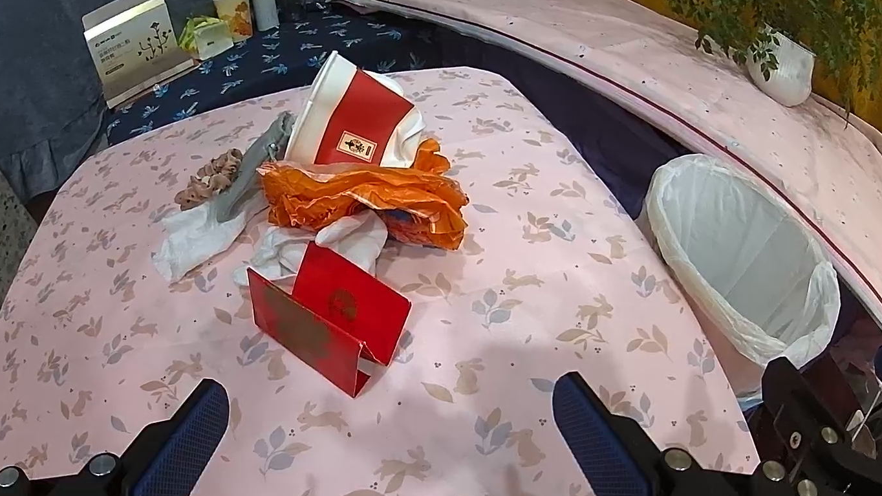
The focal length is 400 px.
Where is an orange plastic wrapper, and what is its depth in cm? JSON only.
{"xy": [416, 202], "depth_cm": 21.9}
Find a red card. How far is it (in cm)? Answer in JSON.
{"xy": [319, 319], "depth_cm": 20.9}
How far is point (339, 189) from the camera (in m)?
0.22
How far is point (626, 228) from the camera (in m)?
0.30
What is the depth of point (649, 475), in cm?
6.0
